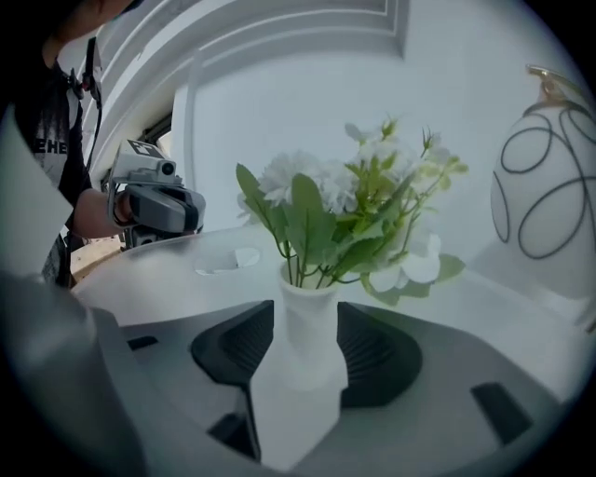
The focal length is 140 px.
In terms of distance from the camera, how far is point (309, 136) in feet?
1.36

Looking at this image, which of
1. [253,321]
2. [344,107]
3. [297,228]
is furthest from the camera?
[344,107]

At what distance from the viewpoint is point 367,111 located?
0.35 metres

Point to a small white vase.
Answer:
[306, 326]

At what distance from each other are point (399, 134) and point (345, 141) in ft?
0.61

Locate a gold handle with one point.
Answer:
(551,88)

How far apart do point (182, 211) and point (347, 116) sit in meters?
0.53

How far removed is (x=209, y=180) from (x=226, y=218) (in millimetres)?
188

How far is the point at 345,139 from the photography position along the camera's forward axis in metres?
0.40

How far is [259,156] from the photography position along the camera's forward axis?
0.46 metres

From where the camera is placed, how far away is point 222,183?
525mm

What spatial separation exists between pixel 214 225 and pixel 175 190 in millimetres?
528

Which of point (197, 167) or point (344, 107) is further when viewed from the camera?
point (197, 167)

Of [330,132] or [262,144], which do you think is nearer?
[330,132]

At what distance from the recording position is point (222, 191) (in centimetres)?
53.8

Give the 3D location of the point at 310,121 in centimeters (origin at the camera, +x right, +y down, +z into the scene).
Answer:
(3.3, -38.4, 39.6)

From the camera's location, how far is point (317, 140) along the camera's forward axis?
0.41 metres

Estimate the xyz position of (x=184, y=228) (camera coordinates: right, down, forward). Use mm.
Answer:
(-102, -6, 103)

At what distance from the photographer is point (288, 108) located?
0.39 metres
